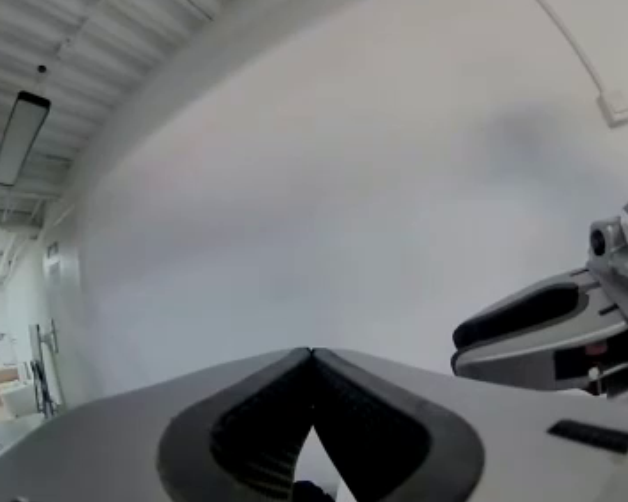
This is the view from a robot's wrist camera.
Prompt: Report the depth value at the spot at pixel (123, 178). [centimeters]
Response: around 141.2 cm

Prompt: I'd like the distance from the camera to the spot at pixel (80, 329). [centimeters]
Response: around 180.4 cm

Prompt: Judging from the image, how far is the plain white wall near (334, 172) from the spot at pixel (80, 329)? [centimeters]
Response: around 242.2 cm

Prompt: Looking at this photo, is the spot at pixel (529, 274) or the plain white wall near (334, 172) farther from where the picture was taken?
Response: the plain white wall near (334, 172)

